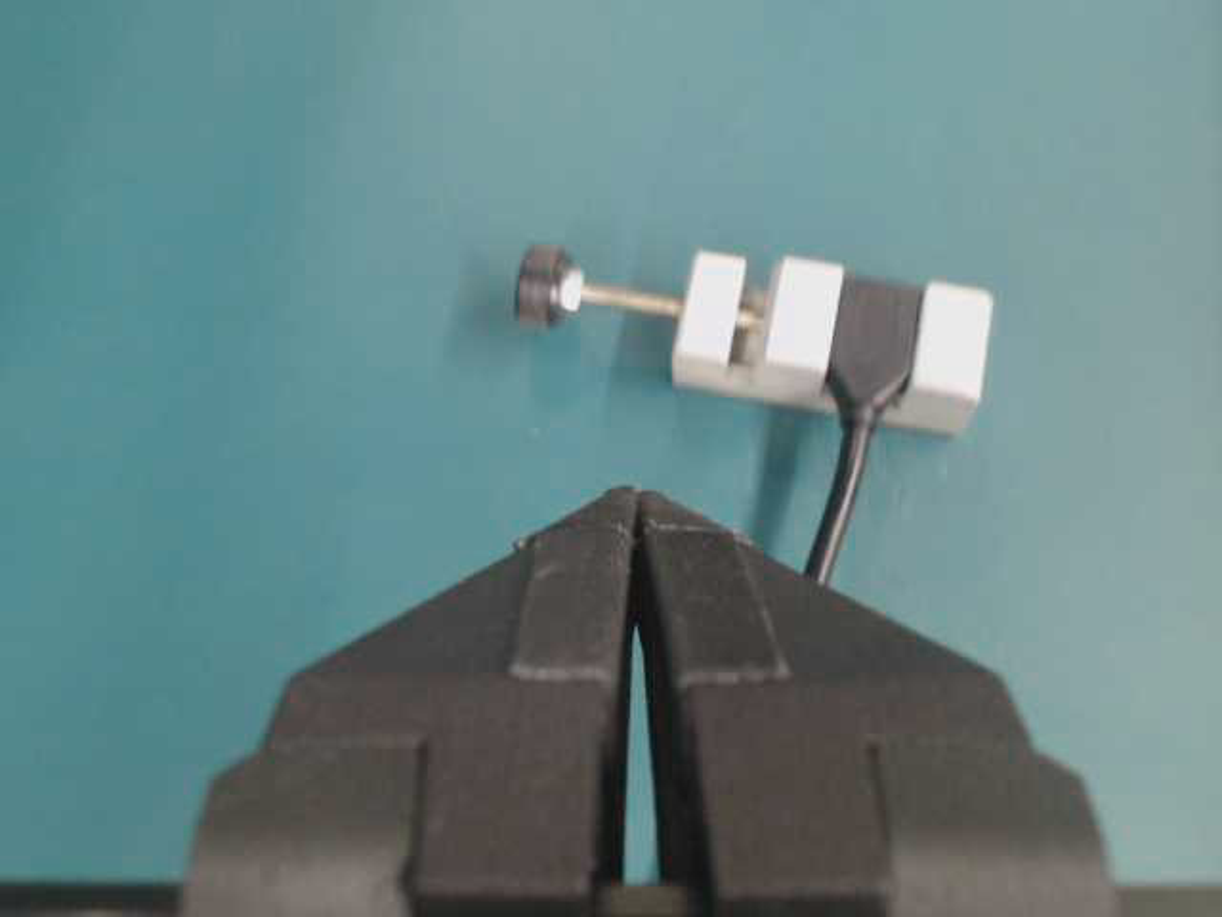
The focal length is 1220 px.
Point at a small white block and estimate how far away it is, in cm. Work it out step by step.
Pixel: (718, 276)
Edges: (696, 386), (719, 254)
Size in pixels = sqrt((719 - 696)^2 + (386 - 254)^2) = 134 px
Physical size ≈ 2.9 cm
Depth = focal length * physical size / size in pixels = 1220 * 2.9 / 134 = 26.4 cm
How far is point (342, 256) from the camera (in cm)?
29.1
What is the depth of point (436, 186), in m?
0.298
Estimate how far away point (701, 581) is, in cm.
10.4
